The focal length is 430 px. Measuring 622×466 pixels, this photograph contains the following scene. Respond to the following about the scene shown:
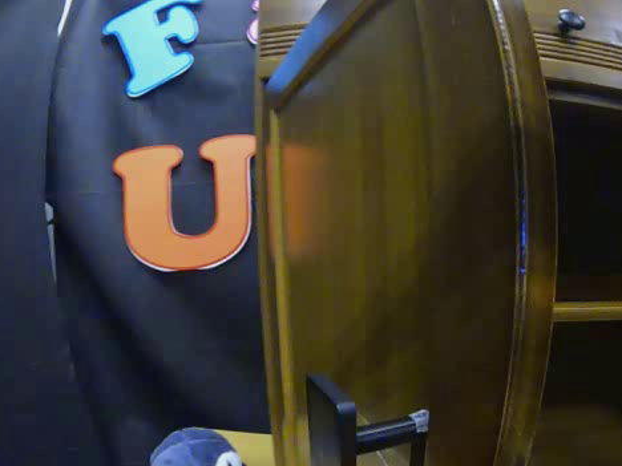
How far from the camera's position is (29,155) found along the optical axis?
0.702m

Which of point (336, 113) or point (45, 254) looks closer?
point (336, 113)

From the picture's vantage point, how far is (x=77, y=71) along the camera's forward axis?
78.3 cm

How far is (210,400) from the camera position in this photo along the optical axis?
799mm

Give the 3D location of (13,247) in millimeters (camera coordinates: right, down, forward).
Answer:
(-556, 1, 658)

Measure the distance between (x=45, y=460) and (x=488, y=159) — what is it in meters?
0.919

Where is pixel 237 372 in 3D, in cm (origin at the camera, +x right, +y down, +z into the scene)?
(-15.0, 31.0, 79.1)

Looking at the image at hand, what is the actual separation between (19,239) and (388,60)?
770 millimetres

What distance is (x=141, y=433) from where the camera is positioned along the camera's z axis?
81.5cm

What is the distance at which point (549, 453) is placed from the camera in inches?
18.02

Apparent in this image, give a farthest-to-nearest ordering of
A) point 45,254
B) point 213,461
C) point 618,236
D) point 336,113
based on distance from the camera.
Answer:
1. point 45,254
2. point 618,236
3. point 213,461
4. point 336,113

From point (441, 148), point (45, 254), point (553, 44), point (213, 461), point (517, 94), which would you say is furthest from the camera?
point (45, 254)

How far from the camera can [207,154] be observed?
78.7cm

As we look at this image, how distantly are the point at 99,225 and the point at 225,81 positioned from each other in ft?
1.349

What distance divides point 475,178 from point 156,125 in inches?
31.68

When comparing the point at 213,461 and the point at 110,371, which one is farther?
the point at 110,371

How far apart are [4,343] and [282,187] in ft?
2.140

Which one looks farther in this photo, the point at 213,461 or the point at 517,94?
the point at 213,461

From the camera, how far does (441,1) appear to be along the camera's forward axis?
0.133 metres

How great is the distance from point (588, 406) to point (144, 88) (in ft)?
3.687

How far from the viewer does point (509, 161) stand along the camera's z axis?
0.381 ft

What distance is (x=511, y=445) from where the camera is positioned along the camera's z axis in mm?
114

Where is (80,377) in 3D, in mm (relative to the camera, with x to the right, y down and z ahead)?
(-522, 339, 794)
